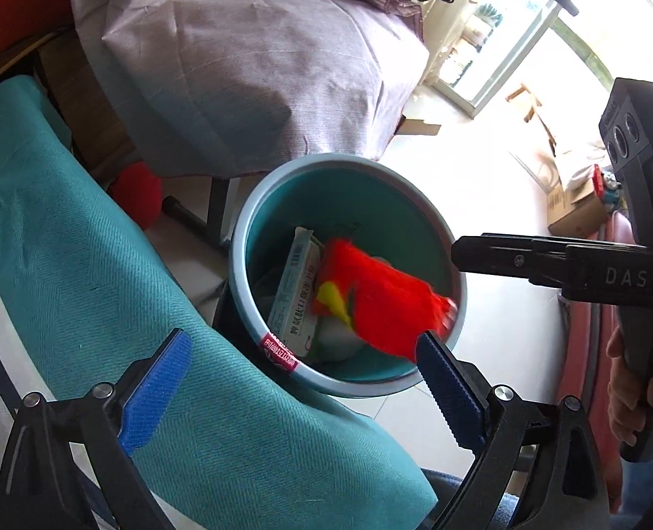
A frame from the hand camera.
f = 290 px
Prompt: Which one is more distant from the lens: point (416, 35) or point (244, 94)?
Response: point (416, 35)

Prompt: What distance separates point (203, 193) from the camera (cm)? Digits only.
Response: 66.5

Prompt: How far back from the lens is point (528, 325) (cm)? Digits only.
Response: 93.0

